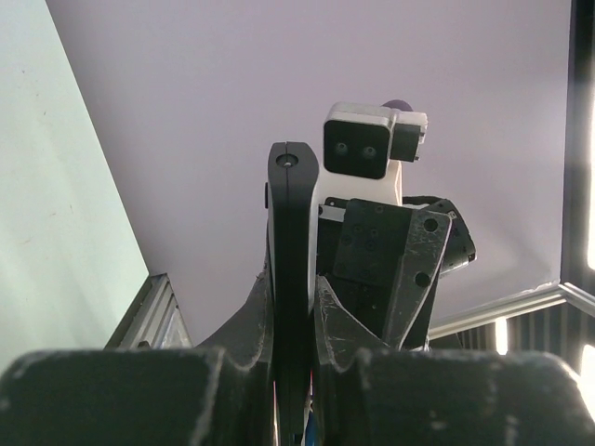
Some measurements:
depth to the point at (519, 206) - 842 mm
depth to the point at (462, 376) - 37 mm
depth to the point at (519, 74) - 739 mm
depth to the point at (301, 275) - 99 mm
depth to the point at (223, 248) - 759 mm
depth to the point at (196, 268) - 766 mm
